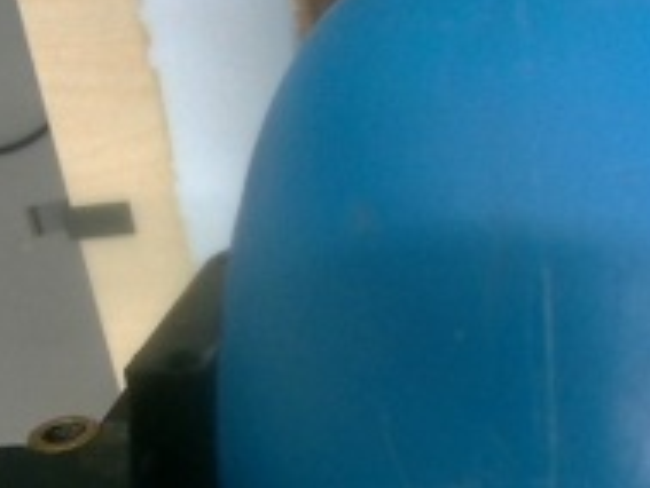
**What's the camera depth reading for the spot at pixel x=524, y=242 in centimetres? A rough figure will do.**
6

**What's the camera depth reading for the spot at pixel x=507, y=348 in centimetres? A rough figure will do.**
6

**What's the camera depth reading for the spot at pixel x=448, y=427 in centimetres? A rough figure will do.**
6

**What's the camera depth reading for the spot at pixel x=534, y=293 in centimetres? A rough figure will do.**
6

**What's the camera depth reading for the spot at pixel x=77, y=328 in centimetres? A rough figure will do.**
130

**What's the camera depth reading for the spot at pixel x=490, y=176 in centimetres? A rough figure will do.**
7

